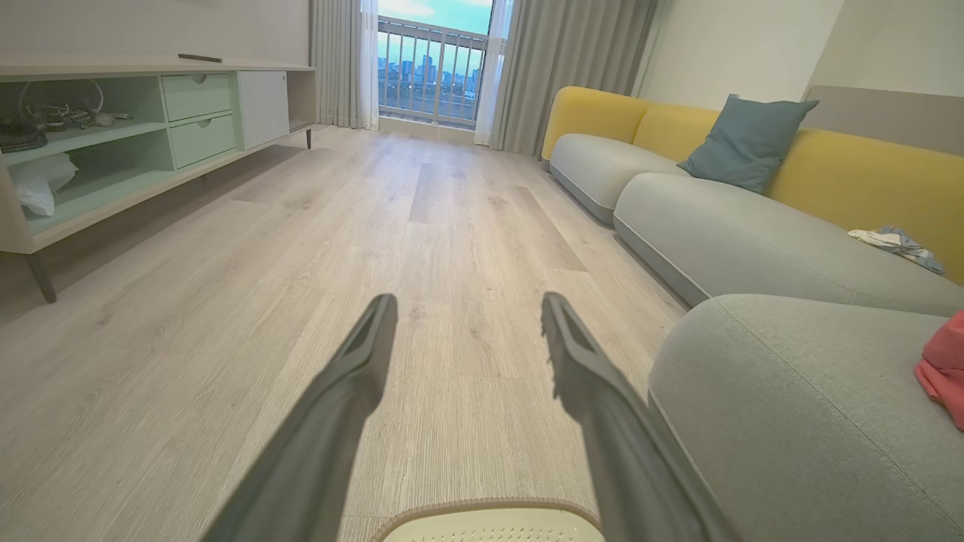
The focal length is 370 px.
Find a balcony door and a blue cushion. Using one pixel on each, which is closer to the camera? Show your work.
Balcony door: at (434, 71), depth: about 367.8 cm
Blue cushion: at (745, 138), depth: about 168.3 cm
Depths: 168.3 < 367.8
Closer to the camera: blue cushion
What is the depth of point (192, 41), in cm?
168.1
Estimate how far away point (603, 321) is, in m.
1.139
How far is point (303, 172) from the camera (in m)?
2.009
